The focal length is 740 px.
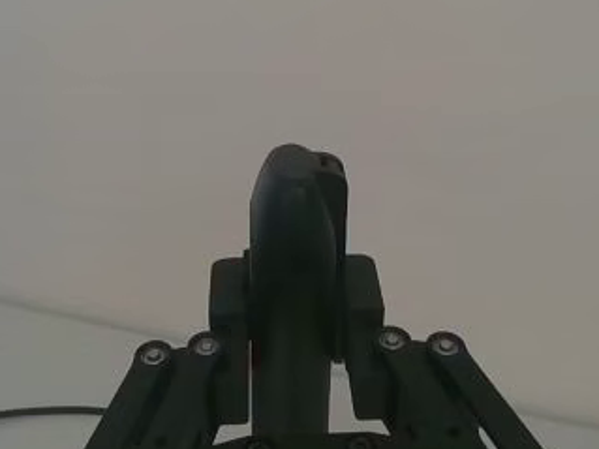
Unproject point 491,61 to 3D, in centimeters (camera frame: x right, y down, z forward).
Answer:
(11.8, -10.2, 45.4)

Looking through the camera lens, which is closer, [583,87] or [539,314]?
[583,87]

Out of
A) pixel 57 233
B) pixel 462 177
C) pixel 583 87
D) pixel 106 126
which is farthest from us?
pixel 57 233

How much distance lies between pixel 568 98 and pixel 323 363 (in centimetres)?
34.4

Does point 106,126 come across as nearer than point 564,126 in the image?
No

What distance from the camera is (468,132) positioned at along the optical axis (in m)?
0.477

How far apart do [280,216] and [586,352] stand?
0.421 m

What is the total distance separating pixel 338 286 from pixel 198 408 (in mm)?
41

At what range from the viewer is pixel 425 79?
1.545 feet

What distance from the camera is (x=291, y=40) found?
0.486 meters

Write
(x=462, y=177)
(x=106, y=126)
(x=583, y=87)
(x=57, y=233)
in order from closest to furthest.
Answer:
(x=583, y=87)
(x=462, y=177)
(x=106, y=126)
(x=57, y=233)

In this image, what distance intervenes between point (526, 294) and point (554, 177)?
0.086m

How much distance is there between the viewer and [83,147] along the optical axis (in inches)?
22.60

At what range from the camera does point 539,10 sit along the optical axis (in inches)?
17.09

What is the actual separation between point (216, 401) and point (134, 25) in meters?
0.419

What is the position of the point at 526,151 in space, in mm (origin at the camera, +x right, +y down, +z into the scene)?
(143, -47, 471)

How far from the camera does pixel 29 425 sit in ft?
1.630

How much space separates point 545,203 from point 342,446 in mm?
395

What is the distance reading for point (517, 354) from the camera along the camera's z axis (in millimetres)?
532

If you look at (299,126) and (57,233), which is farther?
(57,233)

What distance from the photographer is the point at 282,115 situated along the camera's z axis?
1.675 ft

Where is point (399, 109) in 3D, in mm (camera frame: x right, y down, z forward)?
(65, -76, 484)

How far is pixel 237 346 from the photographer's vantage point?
0.157 meters
